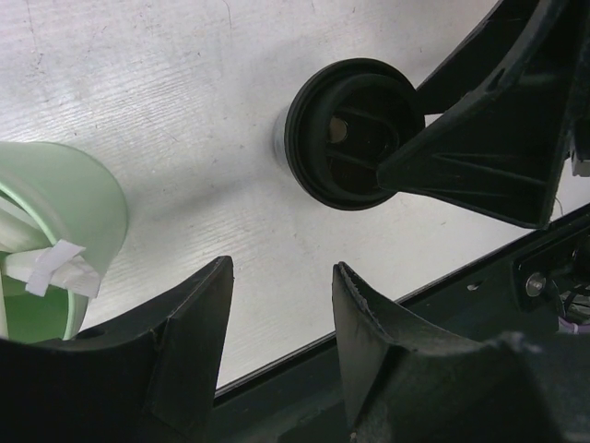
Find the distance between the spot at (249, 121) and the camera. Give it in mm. 291mm
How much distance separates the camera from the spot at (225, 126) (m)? 0.286m
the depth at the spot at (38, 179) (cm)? 15.0cm
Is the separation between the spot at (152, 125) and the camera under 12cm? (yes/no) no
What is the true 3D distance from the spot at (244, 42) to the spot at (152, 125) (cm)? 9.5cm
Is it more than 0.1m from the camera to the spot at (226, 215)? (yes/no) yes
